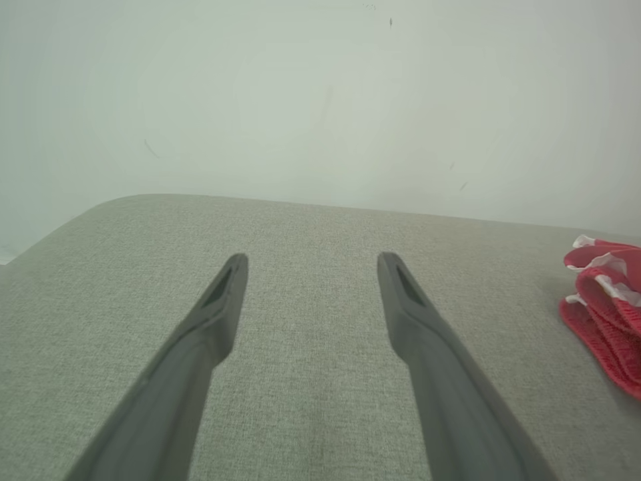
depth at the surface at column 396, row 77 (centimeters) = 54.0
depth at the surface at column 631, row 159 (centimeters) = 59.2
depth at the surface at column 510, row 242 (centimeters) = 40.0
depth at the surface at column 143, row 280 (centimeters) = 28.2
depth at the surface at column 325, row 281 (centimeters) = 29.2
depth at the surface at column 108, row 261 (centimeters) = 30.5
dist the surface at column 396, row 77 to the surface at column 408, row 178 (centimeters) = 17.3
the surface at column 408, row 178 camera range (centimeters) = 61.5
